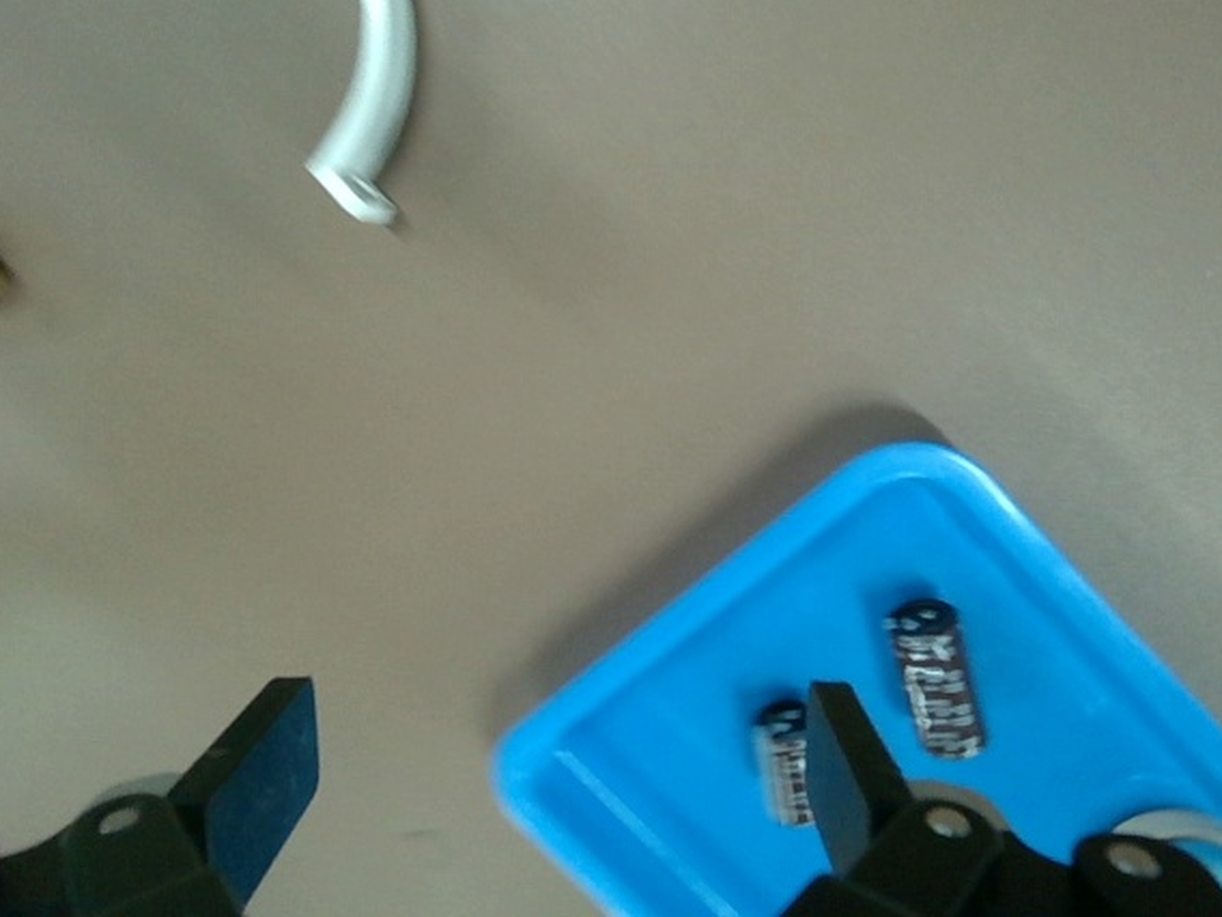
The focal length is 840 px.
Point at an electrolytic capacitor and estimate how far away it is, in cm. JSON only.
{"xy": [924, 627], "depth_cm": 33.4}
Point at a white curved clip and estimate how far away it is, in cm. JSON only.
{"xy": [356, 147], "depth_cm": 32.5}
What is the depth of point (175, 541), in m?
0.414
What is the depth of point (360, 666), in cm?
41.6
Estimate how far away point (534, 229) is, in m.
0.345
